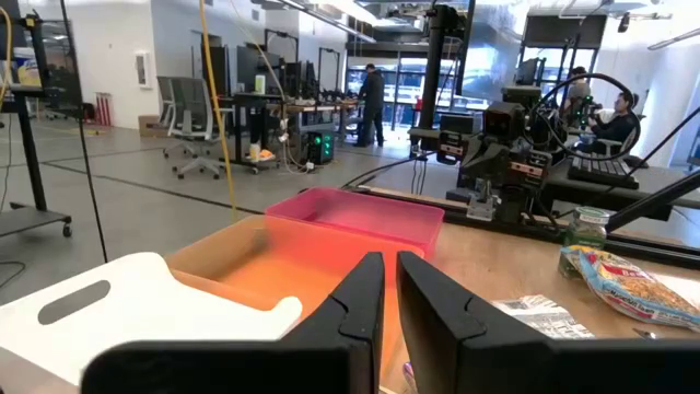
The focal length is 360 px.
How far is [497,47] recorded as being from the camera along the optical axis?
134.0cm

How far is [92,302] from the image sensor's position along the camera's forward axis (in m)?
0.32

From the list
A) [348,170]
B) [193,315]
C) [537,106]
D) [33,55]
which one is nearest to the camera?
[193,315]

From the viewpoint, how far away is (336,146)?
591.3 cm

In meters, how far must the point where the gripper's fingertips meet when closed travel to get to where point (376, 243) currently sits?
0.36

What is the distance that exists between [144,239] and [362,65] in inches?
172.78

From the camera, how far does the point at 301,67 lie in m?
5.11

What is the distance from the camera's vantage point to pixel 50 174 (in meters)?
3.71

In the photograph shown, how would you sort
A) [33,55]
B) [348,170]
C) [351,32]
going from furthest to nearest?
[351,32]
[348,170]
[33,55]

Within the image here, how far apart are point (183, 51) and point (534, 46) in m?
5.41

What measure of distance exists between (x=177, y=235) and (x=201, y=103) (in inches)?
78.90

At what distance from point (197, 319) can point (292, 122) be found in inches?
188.43

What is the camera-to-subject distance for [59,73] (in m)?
2.20

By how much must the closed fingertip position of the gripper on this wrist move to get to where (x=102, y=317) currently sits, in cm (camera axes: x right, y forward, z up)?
(-23.9, 21.1, -8.8)

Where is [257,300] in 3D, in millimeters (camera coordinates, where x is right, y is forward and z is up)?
(-86, 319, -90)

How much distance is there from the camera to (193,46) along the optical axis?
587.0 centimetres

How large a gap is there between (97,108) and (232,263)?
709.6 cm

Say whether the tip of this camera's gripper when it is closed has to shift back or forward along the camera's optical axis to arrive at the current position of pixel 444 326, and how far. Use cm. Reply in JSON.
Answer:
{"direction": "back", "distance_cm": 4.6}

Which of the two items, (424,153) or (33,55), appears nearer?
(424,153)

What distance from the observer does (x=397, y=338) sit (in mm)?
380

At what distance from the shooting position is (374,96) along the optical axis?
5.44m

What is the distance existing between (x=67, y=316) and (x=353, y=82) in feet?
19.18

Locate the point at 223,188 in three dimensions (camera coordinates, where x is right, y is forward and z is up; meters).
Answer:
(-1.358, 3.722, 0.126)

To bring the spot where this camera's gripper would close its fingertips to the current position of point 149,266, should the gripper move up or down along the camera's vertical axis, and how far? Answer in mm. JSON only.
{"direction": "down", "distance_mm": 45}

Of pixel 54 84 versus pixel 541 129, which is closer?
pixel 541 129

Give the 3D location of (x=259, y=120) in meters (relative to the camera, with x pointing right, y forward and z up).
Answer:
(-1.236, 4.704, 1.060)

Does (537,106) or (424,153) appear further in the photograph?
(424,153)
